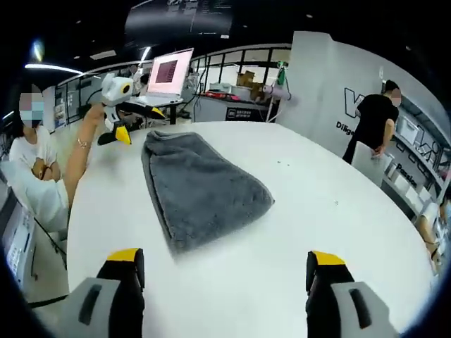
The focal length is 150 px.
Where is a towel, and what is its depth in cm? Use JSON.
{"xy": [201, 186], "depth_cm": 25.5}
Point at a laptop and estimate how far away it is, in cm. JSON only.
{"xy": [168, 76], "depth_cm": 52.4}
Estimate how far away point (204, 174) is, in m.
0.288
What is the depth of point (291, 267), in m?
0.184
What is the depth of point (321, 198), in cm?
34.0
